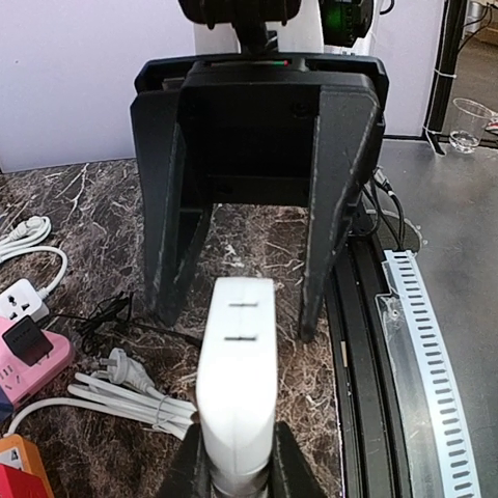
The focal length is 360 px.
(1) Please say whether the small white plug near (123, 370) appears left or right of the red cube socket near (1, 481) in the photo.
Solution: right
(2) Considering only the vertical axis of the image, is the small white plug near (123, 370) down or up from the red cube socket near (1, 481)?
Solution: up
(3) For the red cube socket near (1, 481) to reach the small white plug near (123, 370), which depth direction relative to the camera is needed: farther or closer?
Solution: farther
